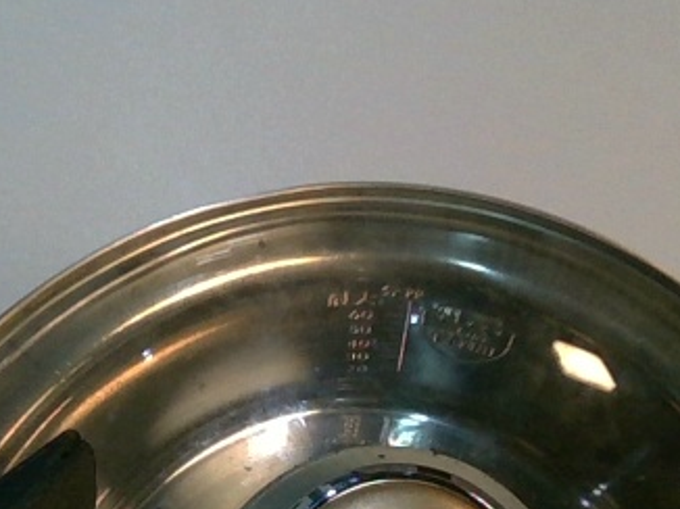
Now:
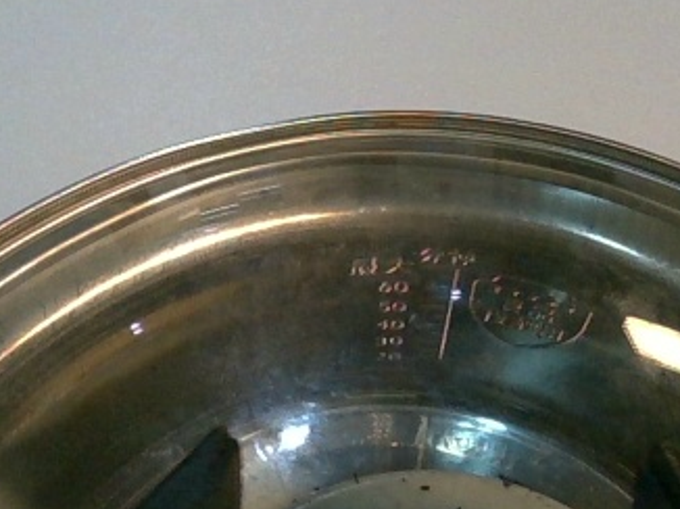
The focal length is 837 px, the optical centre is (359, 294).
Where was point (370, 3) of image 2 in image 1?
[352, 54]
